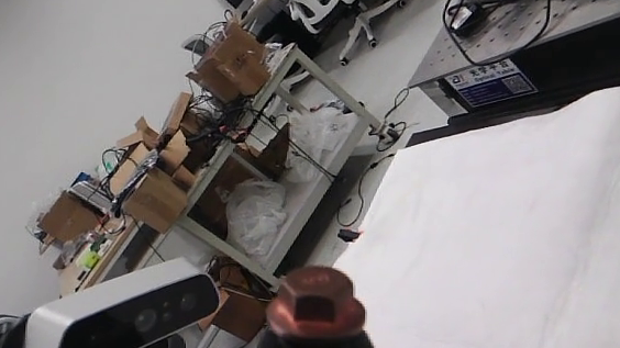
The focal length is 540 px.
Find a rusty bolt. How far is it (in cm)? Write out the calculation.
Position in the image: (313, 306)
Opposite edges: (316, 267), (316, 338)
Apparent size = 338 − 267 = 71 px
True size ≈ 1.5 cm
Depth = focal length × true size / apparent size = 540 × 1.5 / 71 = 11.4 cm
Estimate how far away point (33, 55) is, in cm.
375.1
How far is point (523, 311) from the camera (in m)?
0.49
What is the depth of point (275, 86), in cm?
265.7
